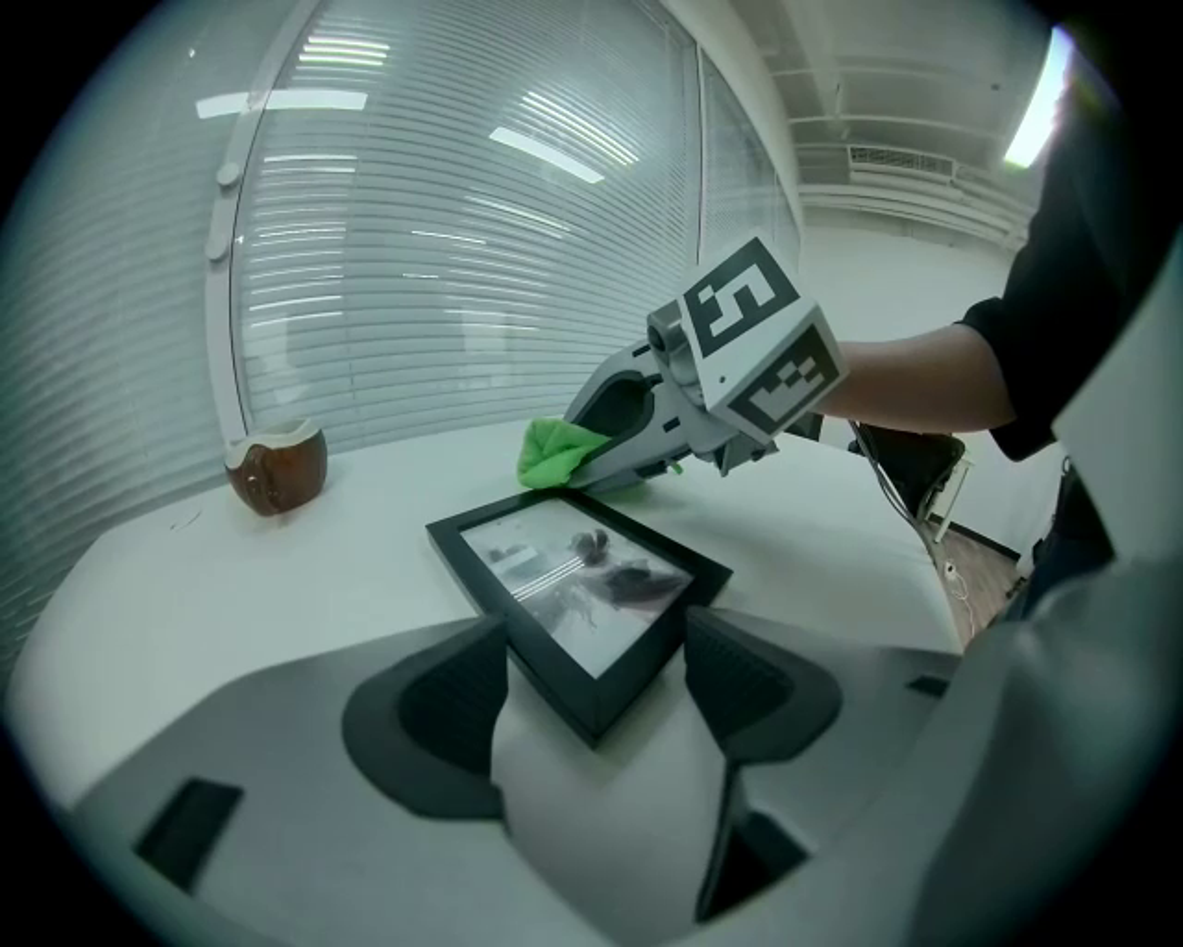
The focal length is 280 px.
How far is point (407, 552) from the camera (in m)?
0.16
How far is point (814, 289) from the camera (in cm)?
174.3
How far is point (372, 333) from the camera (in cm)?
30.9
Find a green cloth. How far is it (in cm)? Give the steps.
Location: (551, 452)
Edge pixels: (547, 488), (571, 424)
Size in pixels = √((571 − 547)² + (488 − 424)²) = 68 px
Actual size ≈ 4.9 cm
Depth = focal length × actual size ÷ size in pixels = 280 × 4.9 ÷ 68 = 20.2 cm
